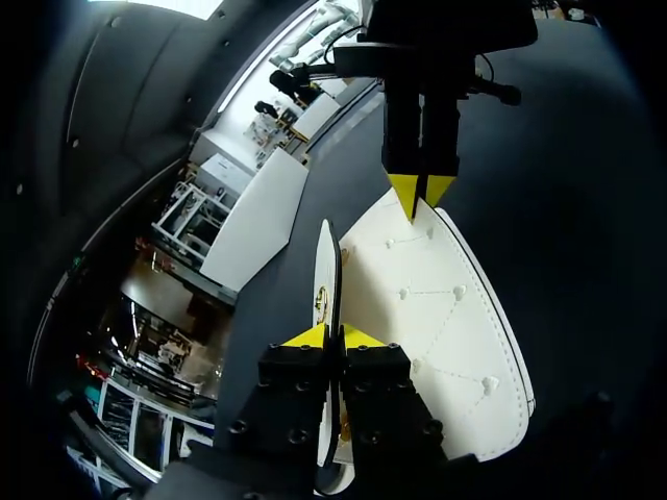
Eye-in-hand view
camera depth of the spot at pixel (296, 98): 3.95 m
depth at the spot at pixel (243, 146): 5.07 m
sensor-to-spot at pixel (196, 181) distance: 4.14 m
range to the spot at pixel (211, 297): 3.23 m
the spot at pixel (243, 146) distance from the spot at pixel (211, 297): 3.99 m
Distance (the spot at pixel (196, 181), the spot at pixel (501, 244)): 5.35 m
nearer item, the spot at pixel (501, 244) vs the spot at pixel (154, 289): the spot at pixel (501, 244)
